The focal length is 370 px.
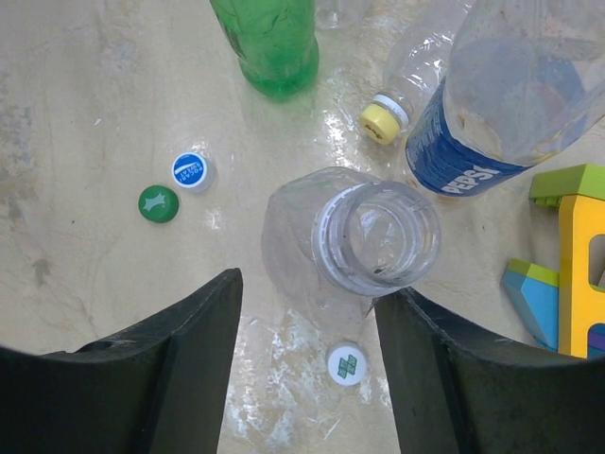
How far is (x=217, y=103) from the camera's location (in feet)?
1.01

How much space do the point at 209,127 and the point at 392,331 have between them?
250mm

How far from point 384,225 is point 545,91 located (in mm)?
72

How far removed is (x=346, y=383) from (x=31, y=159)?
1.056 feet

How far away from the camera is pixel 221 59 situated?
12.29 inches

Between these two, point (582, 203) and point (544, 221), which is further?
point (544, 221)

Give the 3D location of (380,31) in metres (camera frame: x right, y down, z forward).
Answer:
(0.058, -0.166, 0.305)

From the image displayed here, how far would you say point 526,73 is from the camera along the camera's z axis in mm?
112

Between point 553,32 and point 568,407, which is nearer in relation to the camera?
point 568,407

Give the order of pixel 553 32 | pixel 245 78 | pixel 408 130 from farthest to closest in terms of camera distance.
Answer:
pixel 245 78 > pixel 408 130 > pixel 553 32

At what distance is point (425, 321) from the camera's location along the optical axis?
3.54 inches

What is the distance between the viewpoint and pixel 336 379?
0.27 meters

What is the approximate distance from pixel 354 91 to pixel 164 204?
6.99 inches

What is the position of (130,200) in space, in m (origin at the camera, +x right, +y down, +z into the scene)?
(-0.149, -0.026, 0.308)

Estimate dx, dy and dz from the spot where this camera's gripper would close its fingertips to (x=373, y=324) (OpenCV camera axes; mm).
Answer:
(51, 53, 137)

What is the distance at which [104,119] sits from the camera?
315 mm

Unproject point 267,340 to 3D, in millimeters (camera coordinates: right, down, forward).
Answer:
(-33, 85, 291)

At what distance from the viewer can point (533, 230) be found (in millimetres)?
283

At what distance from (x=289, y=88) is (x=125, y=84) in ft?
0.49

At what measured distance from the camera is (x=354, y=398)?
282mm

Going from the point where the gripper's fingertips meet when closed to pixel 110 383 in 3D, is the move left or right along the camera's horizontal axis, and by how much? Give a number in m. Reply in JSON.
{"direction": "left", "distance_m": 0.028}

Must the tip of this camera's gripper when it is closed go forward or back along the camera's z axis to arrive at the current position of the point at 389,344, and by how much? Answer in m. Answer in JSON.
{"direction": "back", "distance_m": 0.028}

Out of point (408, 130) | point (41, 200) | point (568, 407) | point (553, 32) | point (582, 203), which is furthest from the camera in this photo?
point (41, 200)

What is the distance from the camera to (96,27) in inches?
12.71

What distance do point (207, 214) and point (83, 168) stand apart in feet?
0.38

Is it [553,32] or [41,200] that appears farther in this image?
[41,200]

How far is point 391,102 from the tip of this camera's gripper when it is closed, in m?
0.16
